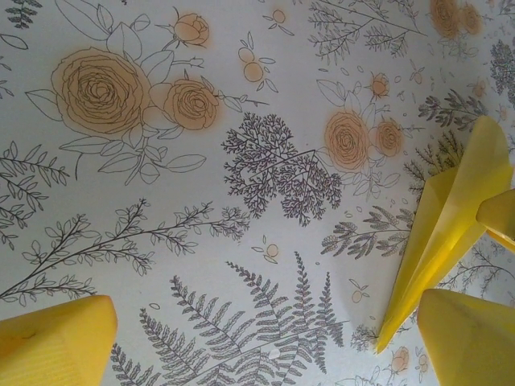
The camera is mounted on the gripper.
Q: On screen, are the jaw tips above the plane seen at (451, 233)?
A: no
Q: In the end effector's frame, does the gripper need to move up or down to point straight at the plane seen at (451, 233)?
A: down
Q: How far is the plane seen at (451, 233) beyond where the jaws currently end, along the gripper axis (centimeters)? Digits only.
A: 13.3
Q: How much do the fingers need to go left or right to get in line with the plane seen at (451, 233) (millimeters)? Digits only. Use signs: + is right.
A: 144
